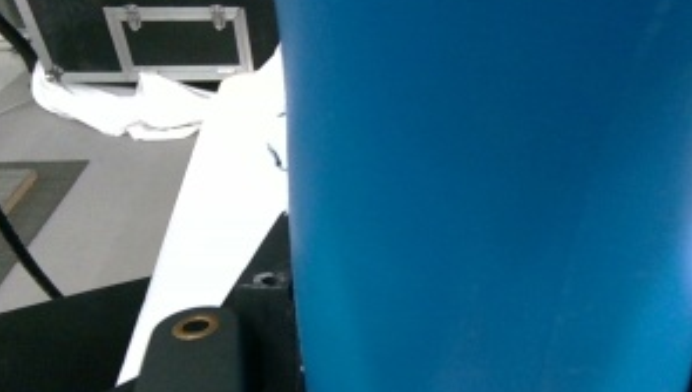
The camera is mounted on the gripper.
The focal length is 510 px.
Of the blue wall located at 503,210 and point 71,198, the one in front from the camera's view is the blue wall located at 503,210.
From the viewpoint of this photo, point 273,292 is 3.2in away.
Relative to the camera, point 5,188 sits at a depth of 61.6in.
The z-distance from the camera to point 573,24 is 1.5in.
The 3D distance between point 524,303 and the blue wall located at 503,210 comes to 0.4in.
Along the camera's viewing axis, point 524,303 is 2.0in out.
In the real scene, point 5,188 and point 71,198 are separated by 7.0in, point to point.
The camera sees point 134,118 at a depth of 72.4in.
